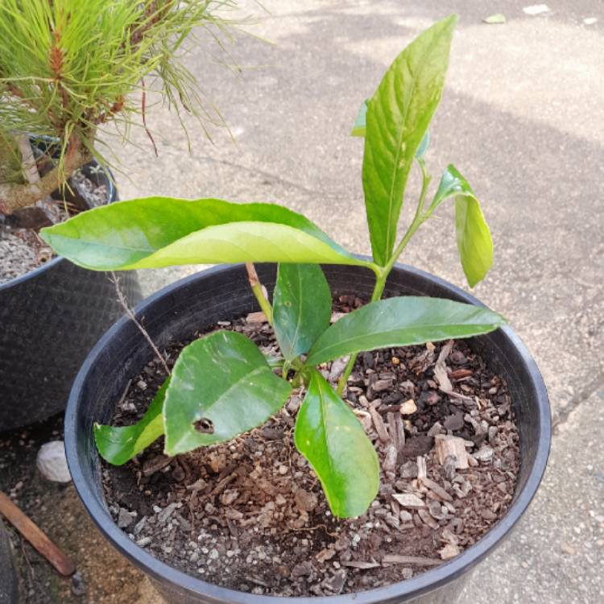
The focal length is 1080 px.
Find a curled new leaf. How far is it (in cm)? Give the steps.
Location: (190, 236)
Edges: (40, 233), (371, 265)
Apparent size = √((371 − 40)² + (265 − 233)²) = 333 px
Physical size ≈ 14.2 cm
Depth = focal length × physical size ÷ apparent size = 1080 × 14.2 ÷ 333 = 46.1 cm
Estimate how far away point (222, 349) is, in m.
0.490
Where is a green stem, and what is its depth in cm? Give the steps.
Location: (391, 264)
Edges: (338, 393), (424, 163)
Apparent size = √((424 − 338)² + (393 − 163)²) = 246 px
Physical size ≈ 11.6 cm
Depth = focal length × physical size ÷ apparent size = 1080 × 11.6 ÷ 246 = 50.9 cm
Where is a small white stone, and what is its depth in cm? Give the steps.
Location: (53, 462)
Edges: (47, 442), (59, 481)
Apparent size = √((59 − 47)² + (481 − 442)²) = 41 px
Physical size ≈ 2.9 cm
Depth = focal length × physical size ÷ apparent size = 1080 × 2.9 ÷ 41 = 76.4 cm
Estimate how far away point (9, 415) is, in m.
0.746
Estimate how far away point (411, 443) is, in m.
0.620
